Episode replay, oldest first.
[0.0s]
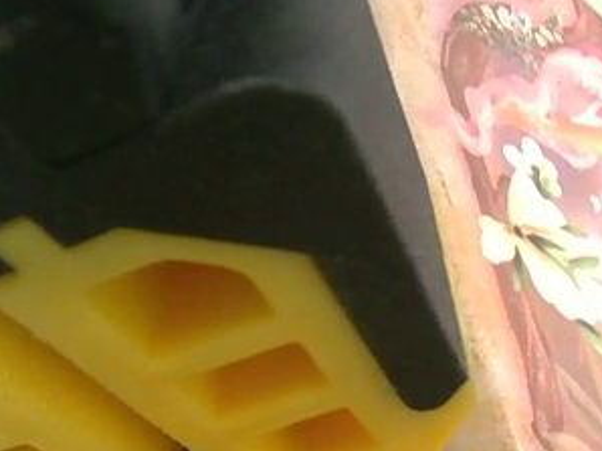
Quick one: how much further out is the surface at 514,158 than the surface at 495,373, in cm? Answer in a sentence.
The distance from the camera to the surface at 514,158 exceeds that to the surface at 495,373 by 3.3 centimetres.
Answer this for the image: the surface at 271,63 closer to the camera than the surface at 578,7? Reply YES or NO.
YES
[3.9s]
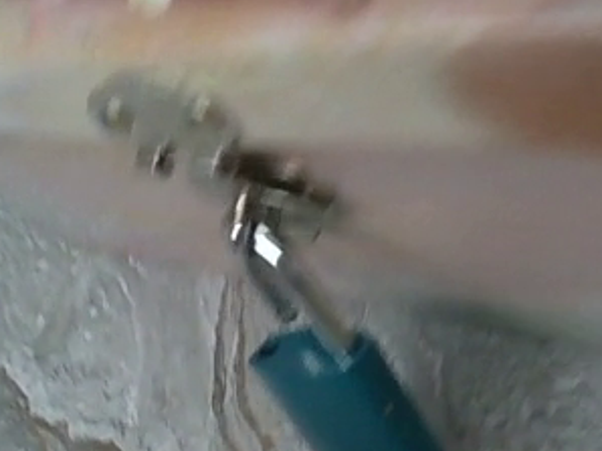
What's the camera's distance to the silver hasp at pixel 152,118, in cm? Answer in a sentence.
The z-distance from the camera to the silver hasp at pixel 152,118 is 9.6 centimetres.
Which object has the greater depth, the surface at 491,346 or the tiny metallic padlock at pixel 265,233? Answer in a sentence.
From the camera's viewpoint, the farther of the surface at 491,346 and the tiny metallic padlock at pixel 265,233 is the surface at 491,346.
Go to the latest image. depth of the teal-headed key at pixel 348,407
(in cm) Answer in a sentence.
In camera coordinates, the teal-headed key at pixel 348,407 has a depth of 11.4 centimetres.
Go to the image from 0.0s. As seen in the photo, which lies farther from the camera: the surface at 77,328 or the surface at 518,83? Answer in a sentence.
Between the surface at 518,83 and the surface at 77,328, the one that lies farther from the camera is the surface at 518,83.
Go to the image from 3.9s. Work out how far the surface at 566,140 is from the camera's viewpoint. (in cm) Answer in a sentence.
The depth at the surface at 566,140 is 7.0 centimetres.
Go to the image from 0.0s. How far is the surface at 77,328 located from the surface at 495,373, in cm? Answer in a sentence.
The segment joining the surface at 77,328 and the surface at 495,373 has a length of 6.5 centimetres.
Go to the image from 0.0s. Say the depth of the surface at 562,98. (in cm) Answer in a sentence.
Seen from the camera, the surface at 562,98 lies at a depth of 15.8 centimetres.
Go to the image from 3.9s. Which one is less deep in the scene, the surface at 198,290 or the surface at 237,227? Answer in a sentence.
Of the surface at 198,290 and the surface at 237,227, the lower depth value goes to the surface at 237,227.
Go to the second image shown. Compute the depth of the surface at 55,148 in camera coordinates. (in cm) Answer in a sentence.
The distance from the camera to the surface at 55,148 is 12.5 centimetres.
